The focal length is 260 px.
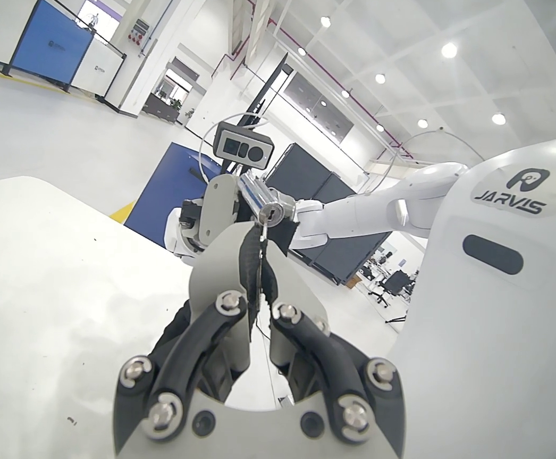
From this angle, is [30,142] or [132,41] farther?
[132,41]

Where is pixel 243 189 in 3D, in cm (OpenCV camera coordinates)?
(-2.5, -2.9, 18.6)

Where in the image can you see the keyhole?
[270, 218]

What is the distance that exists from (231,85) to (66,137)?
482.8cm

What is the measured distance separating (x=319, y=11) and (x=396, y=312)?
6.035 meters

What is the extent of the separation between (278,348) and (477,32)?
189.12 inches

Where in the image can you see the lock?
(260, 198)

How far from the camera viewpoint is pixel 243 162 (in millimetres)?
300

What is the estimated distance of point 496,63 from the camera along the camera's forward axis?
3429 millimetres

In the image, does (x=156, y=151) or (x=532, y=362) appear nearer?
(x=532, y=362)

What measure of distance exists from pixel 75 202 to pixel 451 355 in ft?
2.688

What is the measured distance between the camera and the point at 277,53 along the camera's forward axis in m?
6.586

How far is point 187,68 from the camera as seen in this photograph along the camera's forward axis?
6.313 meters

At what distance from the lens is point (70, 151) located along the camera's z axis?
7.718ft

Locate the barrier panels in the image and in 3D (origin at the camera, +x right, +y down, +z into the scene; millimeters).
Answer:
(55, 44), at (-3104, -2617, 3237)

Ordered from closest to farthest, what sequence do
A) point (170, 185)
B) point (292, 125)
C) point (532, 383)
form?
point (532, 383) → point (170, 185) → point (292, 125)

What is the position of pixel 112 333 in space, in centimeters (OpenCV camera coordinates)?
(-26.5, 16.5, 37.4)

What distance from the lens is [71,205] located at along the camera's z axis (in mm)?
592

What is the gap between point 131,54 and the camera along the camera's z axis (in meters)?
4.503

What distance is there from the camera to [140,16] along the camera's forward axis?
420.7 centimetres
